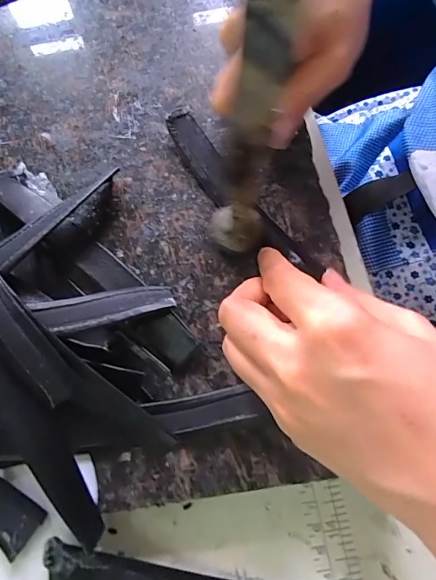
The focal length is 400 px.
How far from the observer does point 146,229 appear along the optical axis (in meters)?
0.251

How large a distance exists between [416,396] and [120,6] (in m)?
0.328

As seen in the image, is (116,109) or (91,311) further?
(116,109)

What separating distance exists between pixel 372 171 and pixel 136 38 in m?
0.220

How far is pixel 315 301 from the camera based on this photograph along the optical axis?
0.168 m

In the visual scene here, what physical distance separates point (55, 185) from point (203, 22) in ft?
0.563

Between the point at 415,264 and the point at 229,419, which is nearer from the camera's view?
the point at 229,419

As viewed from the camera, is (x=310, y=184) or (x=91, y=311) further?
(x=310, y=184)

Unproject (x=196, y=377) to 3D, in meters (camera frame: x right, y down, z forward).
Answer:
(-0.013, 0.047, 0.233)

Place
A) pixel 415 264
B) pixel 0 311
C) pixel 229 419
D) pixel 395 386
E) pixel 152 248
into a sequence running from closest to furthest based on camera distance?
pixel 395 386 → pixel 0 311 → pixel 229 419 → pixel 152 248 → pixel 415 264

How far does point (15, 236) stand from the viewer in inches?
8.73

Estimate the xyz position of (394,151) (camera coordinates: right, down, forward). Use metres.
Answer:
(0.149, -0.119, 0.332)

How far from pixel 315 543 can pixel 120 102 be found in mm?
295

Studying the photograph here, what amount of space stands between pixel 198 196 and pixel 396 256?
0.175 metres

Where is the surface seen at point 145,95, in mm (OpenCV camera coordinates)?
(-53, -142, 269)

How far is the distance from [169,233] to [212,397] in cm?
9.9

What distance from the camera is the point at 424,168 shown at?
29.1 cm

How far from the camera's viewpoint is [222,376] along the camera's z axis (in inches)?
9.18

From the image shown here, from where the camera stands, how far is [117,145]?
0.861ft

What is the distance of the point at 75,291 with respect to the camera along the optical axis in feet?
0.782

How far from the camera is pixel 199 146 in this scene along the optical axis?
0.842ft

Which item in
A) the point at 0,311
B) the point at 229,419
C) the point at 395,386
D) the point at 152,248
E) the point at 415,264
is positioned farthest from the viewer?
the point at 415,264

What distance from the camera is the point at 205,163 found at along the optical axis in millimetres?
254
